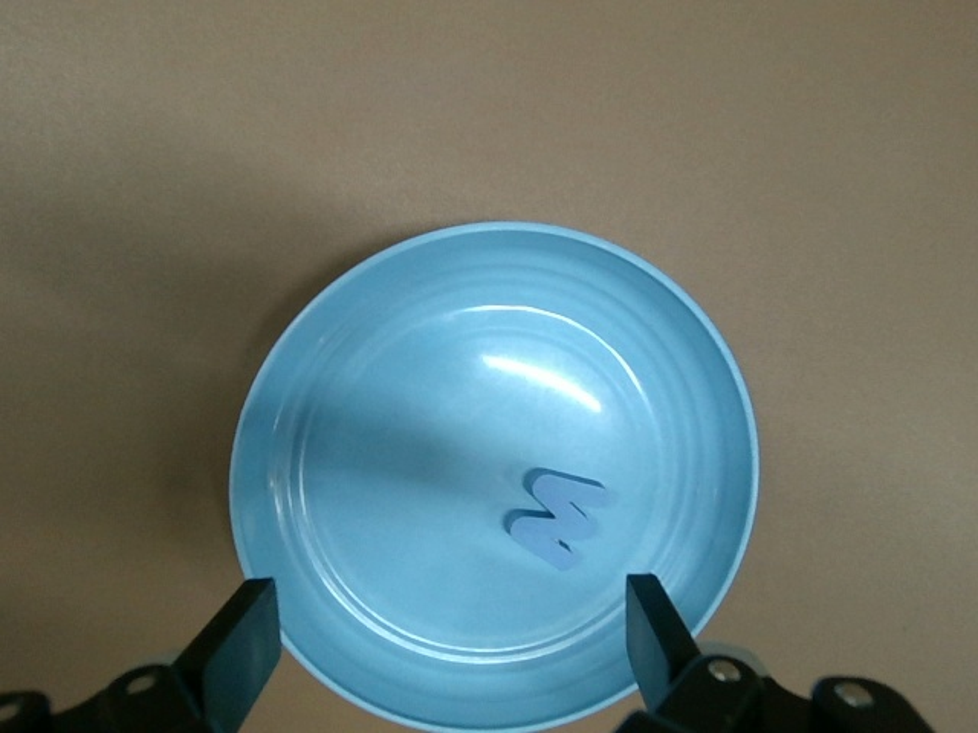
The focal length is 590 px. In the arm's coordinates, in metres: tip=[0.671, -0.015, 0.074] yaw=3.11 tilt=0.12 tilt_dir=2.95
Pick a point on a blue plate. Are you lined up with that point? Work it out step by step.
Blue plate: pixel (500, 423)
Where the gripper would land: (441, 496)
Gap right in the picture ≈ 0.024 m
Gap up in the picture ≈ 0.029 m
Picture right, in the arm's axes = (cos(yaw), sin(yaw)) = (cos(3.11), sin(3.11)) = (-1.000, 0.032)
Picture up, in the arm's axes = (-sin(yaw), cos(yaw)) = (-0.032, -1.000)
Move = gap right * picture right + gap up * picture up = 0.024 * (-1.000, 0.032) + 0.029 * (-0.032, -1.000) = (-0.025, -0.028) m
Target = tip + move = (0.671, -0.015) + (-0.025, -0.028) = (0.646, -0.043) m
Distance to move = sqrt((-0.025)^2 + (-0.028)^2) = 0.038 m
Lined up (within 0.02 m)? 0.038 >= 0.02, so no
